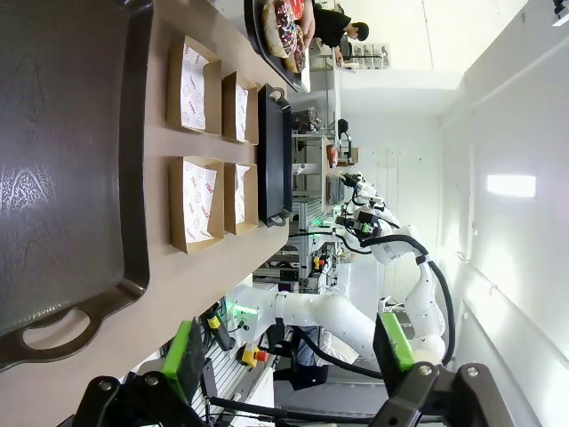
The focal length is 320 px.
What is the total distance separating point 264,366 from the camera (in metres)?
1.243

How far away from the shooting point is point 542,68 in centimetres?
205.6

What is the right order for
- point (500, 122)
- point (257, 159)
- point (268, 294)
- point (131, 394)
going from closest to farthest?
point (131, 394)
point (257, 159)
point (268, 294)
point (500, 122)

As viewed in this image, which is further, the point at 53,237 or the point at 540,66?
the point at 540,66

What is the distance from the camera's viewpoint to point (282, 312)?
3.377 ft

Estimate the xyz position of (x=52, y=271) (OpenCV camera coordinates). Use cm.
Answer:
(-22.3, 5.2, 25.2)

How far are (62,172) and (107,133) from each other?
0.078m

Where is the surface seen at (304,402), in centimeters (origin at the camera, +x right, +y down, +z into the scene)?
(27.4, 245.2, 379.8)

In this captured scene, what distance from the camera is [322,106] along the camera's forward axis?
12.608 ft

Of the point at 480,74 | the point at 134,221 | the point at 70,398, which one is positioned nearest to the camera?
the point at 70,398

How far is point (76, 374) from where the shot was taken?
26.6cm

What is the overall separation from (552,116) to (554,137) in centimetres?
20.2

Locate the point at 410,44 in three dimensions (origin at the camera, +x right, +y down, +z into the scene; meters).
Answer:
(1.798, -2.473, 3.879)

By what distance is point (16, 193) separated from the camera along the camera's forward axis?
0.690ft

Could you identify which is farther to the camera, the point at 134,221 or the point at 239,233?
the point at 239,233

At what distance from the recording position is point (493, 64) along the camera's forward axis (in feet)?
9.970

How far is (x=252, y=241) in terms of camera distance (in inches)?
31.46

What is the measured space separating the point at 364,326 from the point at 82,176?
88.6 centimetres

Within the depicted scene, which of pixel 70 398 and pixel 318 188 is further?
pixel 318 188

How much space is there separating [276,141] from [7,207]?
32.45 inches

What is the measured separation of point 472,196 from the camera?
369.9 cm

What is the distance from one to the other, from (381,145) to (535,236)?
2716mm

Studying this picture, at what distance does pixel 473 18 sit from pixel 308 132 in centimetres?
281.7
